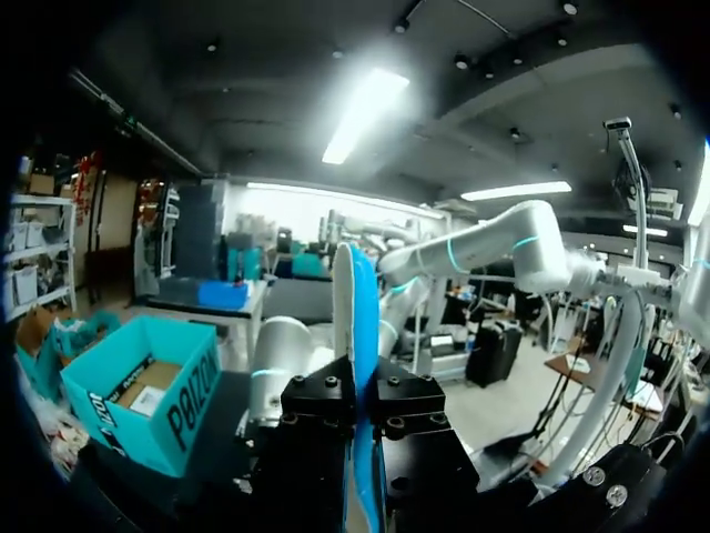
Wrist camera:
Does point [295, 251] appear deeper in the image than point [440, 247]? Answer yes or no. yes
Give an estimate of the distance between point [446, 243] and point [457, 381]. Reply in plain English. Going straight from point [446, 243] to point [457, 381] covers 1.97 meters.
For my depth test, please say which of point [446, 243] and point [457, 381] is the farther object. Reply in plain English. In this photo, of point [446, 243] and point [457, 381], the more distant one is point [457, 381].
Next: depth of point [378, 154] minus depth of point [470, 353]. Reply in plain English. Relative to point [470, 353], point [378, 154] is further back by 1.86 meters.
How far is point [377, 149] to point [295, 251]? Reply in plain English. Point [295, 251] lies at a distance from point [377, 149] of about 2.54 meters.
